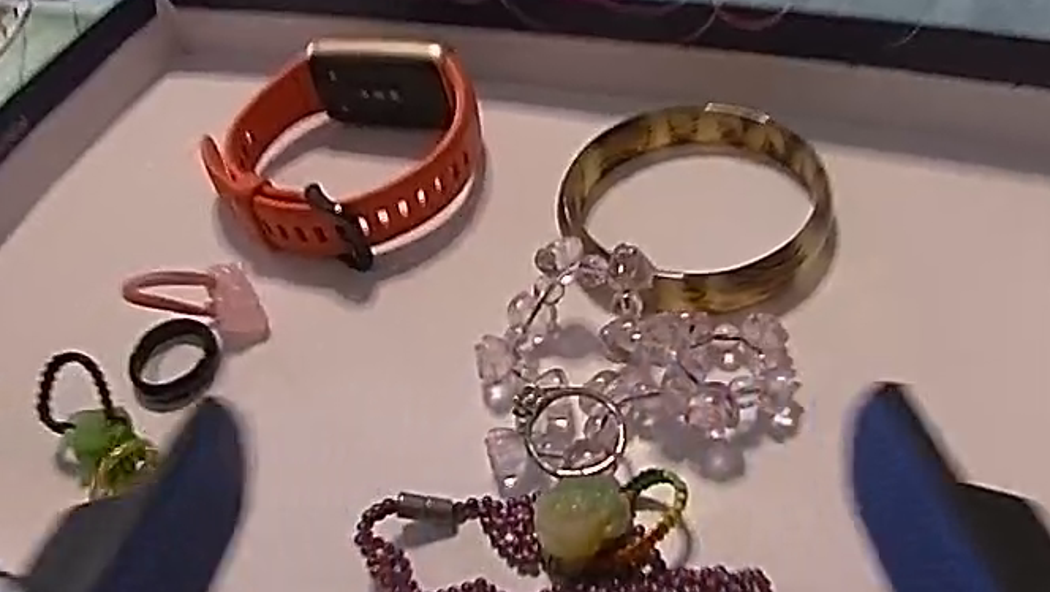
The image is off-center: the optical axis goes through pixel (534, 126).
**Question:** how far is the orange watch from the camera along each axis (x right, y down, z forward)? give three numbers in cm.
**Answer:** (-5.2, -2.1, 25.7)

